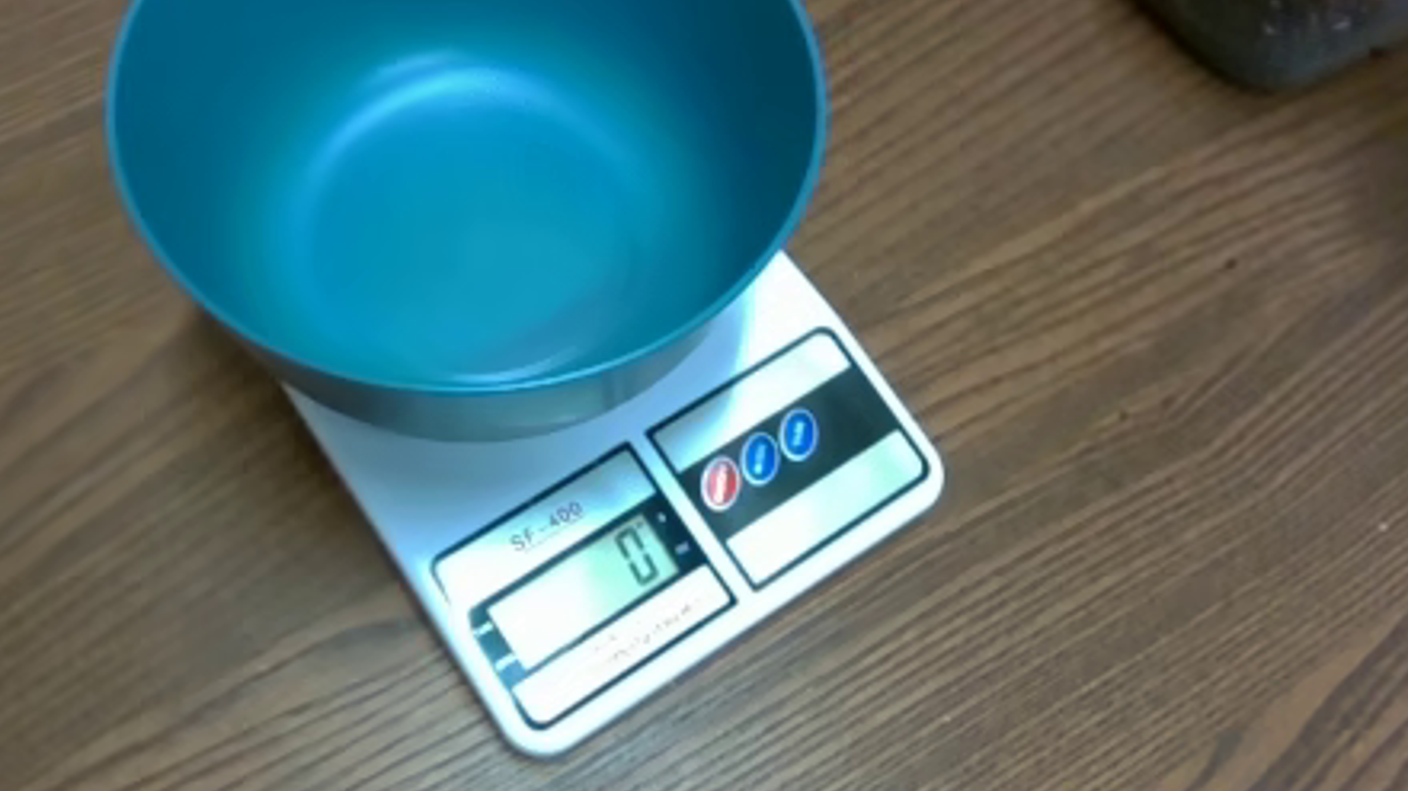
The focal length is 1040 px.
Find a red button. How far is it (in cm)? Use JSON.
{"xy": [724, 478], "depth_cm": 29.9}
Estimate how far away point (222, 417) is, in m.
0.32
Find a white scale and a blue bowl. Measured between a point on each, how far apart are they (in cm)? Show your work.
White scale: pixel (609, 539), depth ≈ 29.1 cm
Blue bowl: pixel (468, 158), depth ≈ 30.7 cm
Offset in the image plane ≈ 12.0 cm
Depth offset = 30.7 − 29.1 = 1.6 cm
Straight-line distance = √(offset in the image plane² + depth offset²) = √(12.0² + 1.6²) = 12.1 cm
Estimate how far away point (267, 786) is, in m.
0.28
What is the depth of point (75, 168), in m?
0.35
